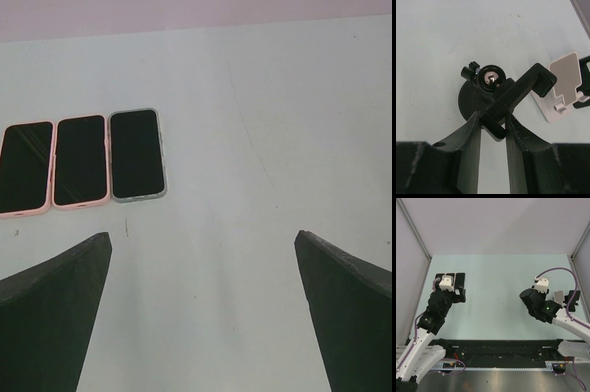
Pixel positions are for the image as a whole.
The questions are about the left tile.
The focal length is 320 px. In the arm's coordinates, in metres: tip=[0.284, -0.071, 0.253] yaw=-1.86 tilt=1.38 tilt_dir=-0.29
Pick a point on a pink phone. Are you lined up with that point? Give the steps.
Pink phone: pixel (23, 168)
Spot straight below the gripper: (203, 316)
Gap right in the image ≈ -0.250 m
Gap up in the image ≈ 0.193 m
Image right, in the arm's axes = (cos(yaw), sin(yaw)) = (cos(-1.86), sin(-1.86)) = (-0.285, -0.958)
Image up, in the arm's axes = (-sin(yaw), cos(yaw)) = (0.958, -0.285)
Move = gap right * image right + gap up * image up = -0.250 * (-0.285, -0.958) + 0.193 * (0.958, -0.285) = (0.256, 0.184) m
Target = tip + move = (0.284, -0.071) + (0.256, 0.184) = (0.540, 0.113) m
Length of the move = sqrt(0.256^2 + 0.184^2) = 0.315 m
Lined up (within 0.02 m)? 0.315 >= 0.02, so no
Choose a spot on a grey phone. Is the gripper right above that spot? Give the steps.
Grey phone: pixel (138, 153)
Spot straight below the gripper: (203, 316)
Gap right in the image ≈ -0.093 m
Gap up in the image ≈ 0.218 m
Image right, in the arm's axes = (cos(yaw), sin(yaw)) = (cos(-1.86), sin(-1.86)) = (-0.285, -0.958)
Image up, in the arm's axes = (-sin(yaw), cos(yaw)) = (0.958, -0.285)
Move = gap right * image right + gap up * image up = -0.093 * (-0.285, -0.958) + 0.218 * (0.958, -0.285) = (0.235, 0.027) m
Target = tip + move = (0.284, -0.071) + (0.235, 0.027) = (0.519, -0.044) m
Length of the move = sqrt(0.235^2 + 0.027^2) = 0.237 m
Lined up (within 0.02 m)? 0.237 >= 0.02, so no
